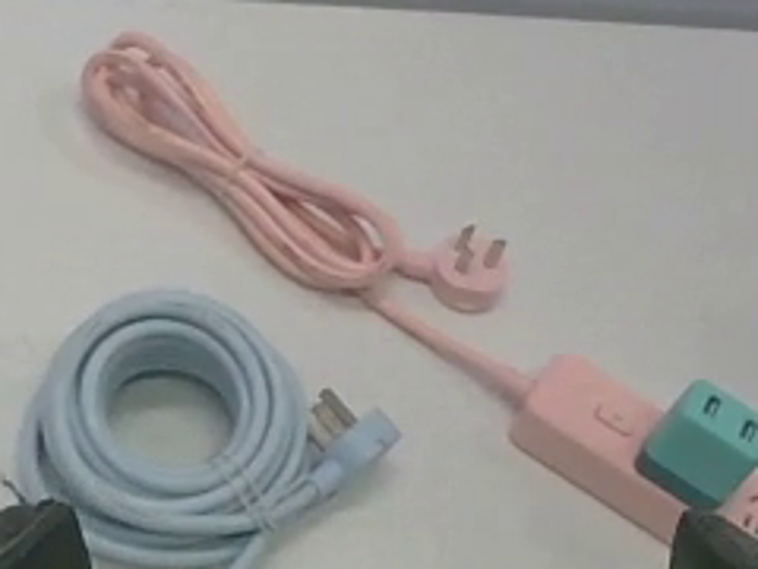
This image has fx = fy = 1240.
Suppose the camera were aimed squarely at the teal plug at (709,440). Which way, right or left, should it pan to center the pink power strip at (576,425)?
Left
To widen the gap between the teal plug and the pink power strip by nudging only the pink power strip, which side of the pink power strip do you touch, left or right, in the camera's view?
Right
